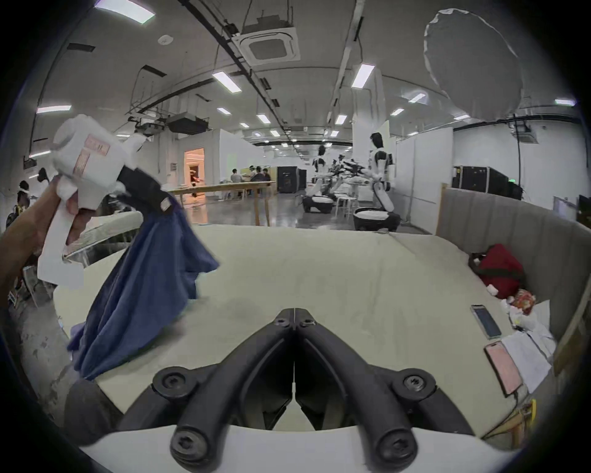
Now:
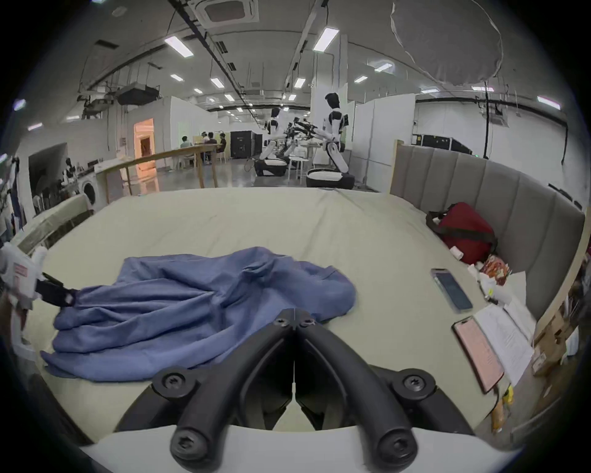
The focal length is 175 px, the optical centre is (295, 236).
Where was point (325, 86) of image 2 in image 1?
[365, 121]
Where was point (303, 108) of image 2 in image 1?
[344, 143]
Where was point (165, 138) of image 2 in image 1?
[214, 168]
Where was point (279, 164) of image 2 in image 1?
[326, 201]
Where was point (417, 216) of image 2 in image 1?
[461, 257]
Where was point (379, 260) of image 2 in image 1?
[431, 300]
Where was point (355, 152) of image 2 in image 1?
[398, 189]
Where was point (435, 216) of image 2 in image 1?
[476, 257]
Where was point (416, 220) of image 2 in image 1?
[459, 262]
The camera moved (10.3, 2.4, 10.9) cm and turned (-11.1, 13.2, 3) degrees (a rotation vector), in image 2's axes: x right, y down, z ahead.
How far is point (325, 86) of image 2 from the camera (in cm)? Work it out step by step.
Same point in image 1: (365, 121)
Lens distortion: too large to triangulate
Estimated depth ≈ 418.4 cm
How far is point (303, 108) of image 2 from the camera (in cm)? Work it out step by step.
Same point in image 1: (344, 143)
Lens distortion: too large to triangulate
Estimated depth ≈ 620.4 cm
